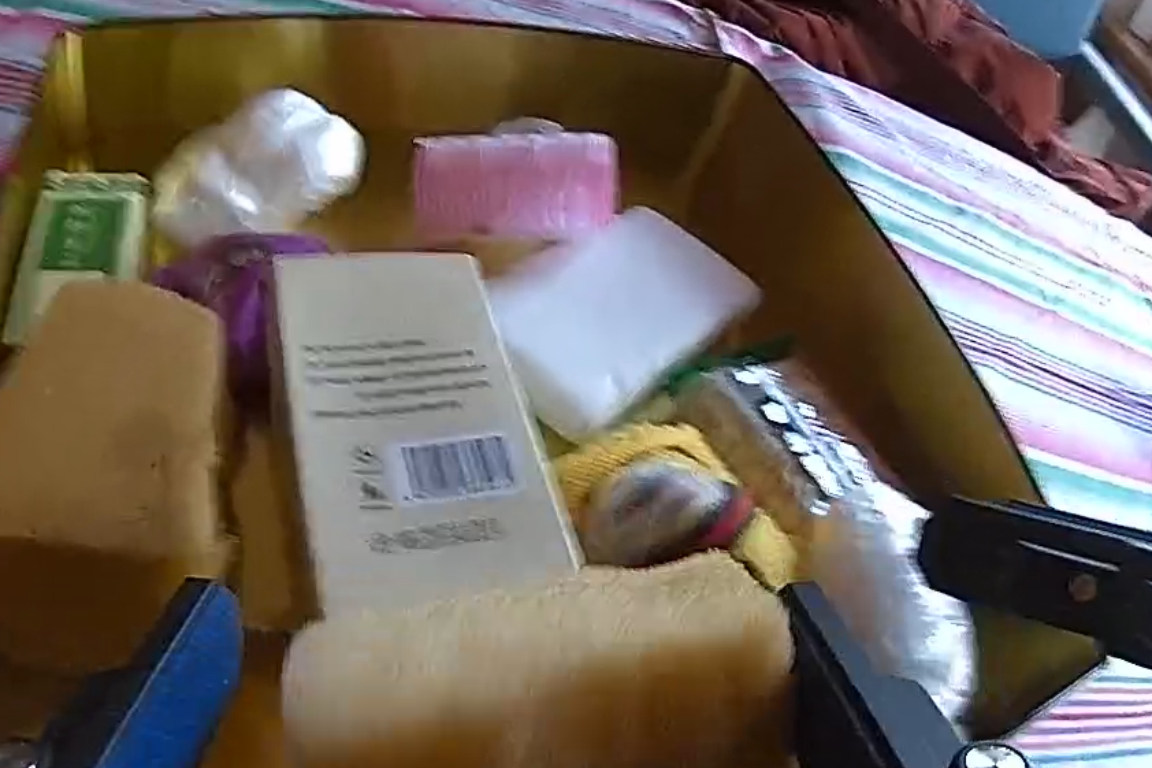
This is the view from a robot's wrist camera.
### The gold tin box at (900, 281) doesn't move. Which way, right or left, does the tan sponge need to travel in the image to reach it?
right

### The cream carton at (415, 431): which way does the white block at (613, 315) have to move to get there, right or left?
left

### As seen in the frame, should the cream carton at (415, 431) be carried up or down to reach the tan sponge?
down

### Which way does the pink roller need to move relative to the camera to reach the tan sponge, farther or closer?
closer

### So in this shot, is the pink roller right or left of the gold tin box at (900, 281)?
left

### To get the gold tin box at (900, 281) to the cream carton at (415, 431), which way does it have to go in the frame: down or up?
down

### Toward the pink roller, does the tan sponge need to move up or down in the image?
up

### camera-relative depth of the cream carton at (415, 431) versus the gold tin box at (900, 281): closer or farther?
closer

